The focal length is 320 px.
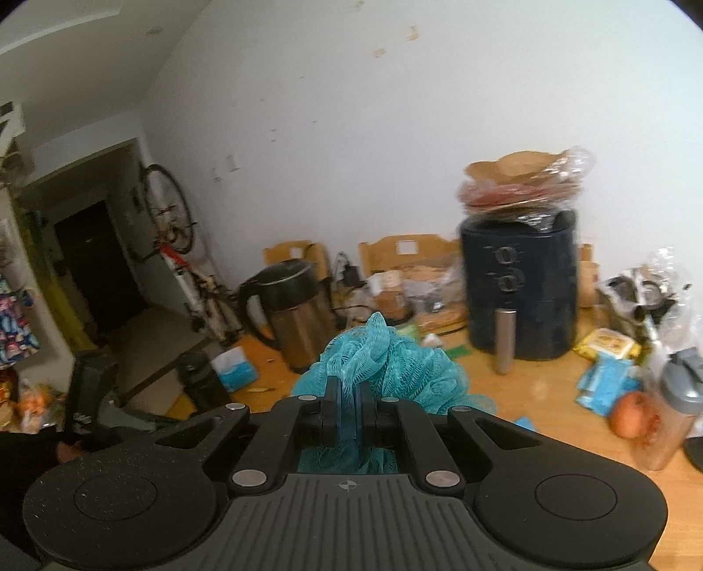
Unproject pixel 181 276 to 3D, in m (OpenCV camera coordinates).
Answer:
(-1.275, -0.214, 2.316)

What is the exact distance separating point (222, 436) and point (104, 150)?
3176 millimetres

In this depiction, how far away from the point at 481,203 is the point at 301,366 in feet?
1.853

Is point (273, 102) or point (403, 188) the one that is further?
point (273, 102)

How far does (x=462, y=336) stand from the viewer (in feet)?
2.522

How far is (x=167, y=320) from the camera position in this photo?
153.98 inches

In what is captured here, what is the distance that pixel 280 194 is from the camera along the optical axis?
1.463 meters

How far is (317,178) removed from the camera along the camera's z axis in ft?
4.175

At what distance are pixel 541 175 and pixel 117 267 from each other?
5300 mm

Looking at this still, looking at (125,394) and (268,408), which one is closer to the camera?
(268,408)

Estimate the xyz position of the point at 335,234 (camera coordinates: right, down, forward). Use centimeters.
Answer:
(-4.7, -29.2, 136.1)

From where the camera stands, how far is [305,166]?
1.282 metres

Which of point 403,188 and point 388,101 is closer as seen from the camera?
point 388,101

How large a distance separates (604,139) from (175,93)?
7.551 ft

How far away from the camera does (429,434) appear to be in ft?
0.242

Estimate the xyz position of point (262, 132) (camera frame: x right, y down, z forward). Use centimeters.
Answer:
(-38.8, -79.4, 134.0)

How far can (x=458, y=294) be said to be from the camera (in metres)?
0.863

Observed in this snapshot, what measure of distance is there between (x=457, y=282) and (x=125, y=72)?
240.6 cm

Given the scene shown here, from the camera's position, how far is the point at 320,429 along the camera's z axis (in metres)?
0.094

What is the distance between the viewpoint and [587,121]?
22.44 inches

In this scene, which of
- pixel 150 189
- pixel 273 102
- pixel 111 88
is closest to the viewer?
pixel 273 102

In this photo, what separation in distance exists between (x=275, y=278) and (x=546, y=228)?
56.8 cm

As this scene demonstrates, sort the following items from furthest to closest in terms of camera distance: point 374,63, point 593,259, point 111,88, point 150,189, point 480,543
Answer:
point 150,189 → point 111,88 → point 374,63 → point 593,259 → point 480,543
